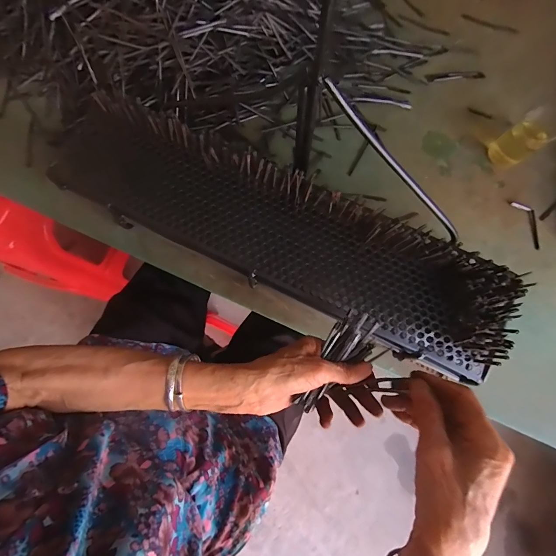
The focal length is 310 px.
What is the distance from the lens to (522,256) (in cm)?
46.2

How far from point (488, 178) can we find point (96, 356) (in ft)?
1.97

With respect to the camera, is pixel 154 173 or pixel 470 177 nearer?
pixel 154 173

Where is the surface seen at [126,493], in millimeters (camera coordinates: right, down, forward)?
(-128, 182, 262)

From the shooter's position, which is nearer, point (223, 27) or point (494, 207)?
point (223, 27)

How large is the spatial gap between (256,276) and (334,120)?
1.008 feet

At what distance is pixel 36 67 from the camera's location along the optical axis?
1.678 feet

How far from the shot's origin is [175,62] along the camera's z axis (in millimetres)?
449

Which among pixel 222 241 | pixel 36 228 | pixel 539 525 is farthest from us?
pixel 539 525

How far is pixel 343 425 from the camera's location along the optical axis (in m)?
1.03

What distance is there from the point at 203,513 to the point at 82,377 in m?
0.20

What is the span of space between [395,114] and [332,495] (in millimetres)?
991

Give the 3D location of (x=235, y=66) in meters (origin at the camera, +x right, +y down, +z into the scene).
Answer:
(-0.065, -0.323, 0.475)

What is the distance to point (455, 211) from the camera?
0.49 metres

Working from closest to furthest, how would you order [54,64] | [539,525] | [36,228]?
[54,64] < [36,228] < [539,525]

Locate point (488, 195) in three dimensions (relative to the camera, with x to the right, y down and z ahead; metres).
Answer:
(0.333, -0.131, 0.492)

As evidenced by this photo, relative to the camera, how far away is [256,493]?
387 millimetres

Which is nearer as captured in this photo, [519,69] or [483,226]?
[483,226]

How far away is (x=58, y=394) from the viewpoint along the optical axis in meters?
0.30

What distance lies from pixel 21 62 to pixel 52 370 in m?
0.53

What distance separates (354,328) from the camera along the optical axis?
13.05 inches

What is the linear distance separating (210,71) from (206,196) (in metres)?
0.22

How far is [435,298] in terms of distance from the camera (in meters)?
0.37
